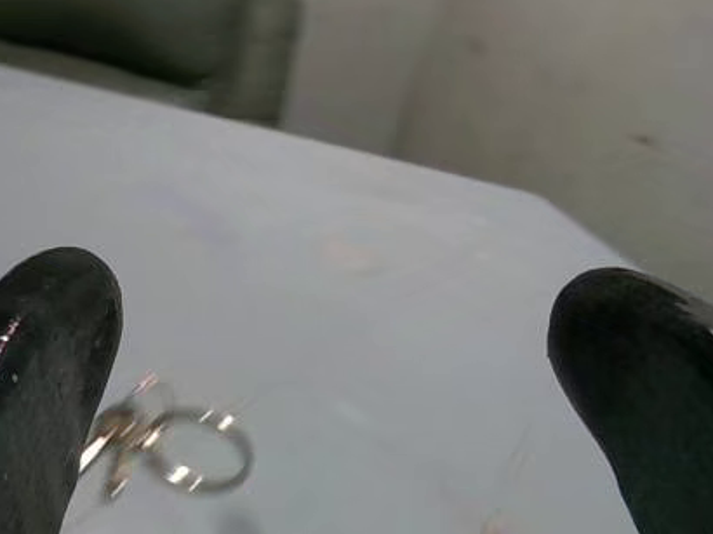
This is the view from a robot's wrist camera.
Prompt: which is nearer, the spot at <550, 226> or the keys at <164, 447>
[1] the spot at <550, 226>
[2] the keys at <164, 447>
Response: 2

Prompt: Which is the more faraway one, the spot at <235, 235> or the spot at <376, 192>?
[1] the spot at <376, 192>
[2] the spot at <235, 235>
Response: 1

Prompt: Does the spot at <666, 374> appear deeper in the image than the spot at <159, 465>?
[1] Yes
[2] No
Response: 2

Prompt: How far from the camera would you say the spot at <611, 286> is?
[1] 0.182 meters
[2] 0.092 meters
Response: 2

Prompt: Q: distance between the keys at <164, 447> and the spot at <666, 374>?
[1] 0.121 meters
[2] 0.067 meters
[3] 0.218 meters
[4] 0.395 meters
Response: 3

